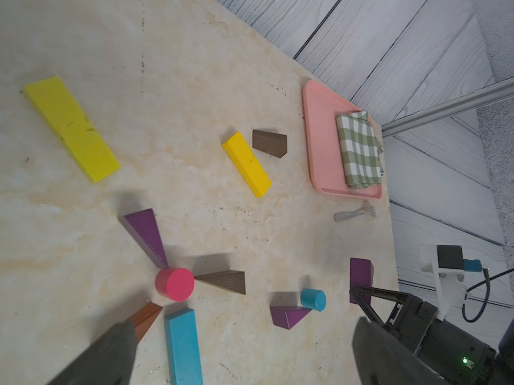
From the camera's view, which of the two is not the leftmost: the long yellow bar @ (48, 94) or the pink cylinder @ (175, 282)? The pink cylinder
Suppose the long yellow bar moved straight down the image without any sideways drift. Would it end up in the left half of the frame? Yes
If the screen darkens row by row starting at the bottom, which of the long yellow bar or the pink cylinder @ (175, 282) goes dark first? The pink cylinder
